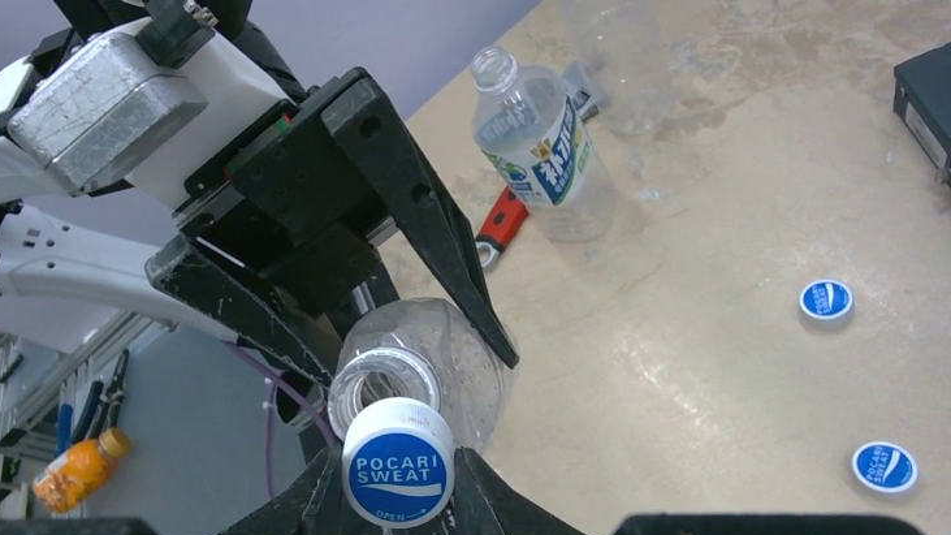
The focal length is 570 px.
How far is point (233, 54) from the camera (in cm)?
18.5
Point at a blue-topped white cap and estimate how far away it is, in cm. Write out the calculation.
Location: (884, 465)
Edges: (885, 441), (885, 492)
Size in the image = 492 - 441 = 51 px
Actual size: about 2.9 cm
Distance from the camera = focal length * actual size / size in the image = 570 * 2.9 / 51 = 32.4 cm
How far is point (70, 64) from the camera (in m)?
0.14
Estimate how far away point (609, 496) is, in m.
0.41
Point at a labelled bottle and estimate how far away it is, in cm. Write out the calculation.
Location: (527, 126)
Edges: (494, 165), (581, 123)
Size in the image = sqrt((581 - 494)^2 + (165 - 123)^2) = 97 px
Actual size: about 7.2 cm
Distance from the camera = focal length * actual size / size in the image = 570 * 7.2 / 97 = 42.3 cm
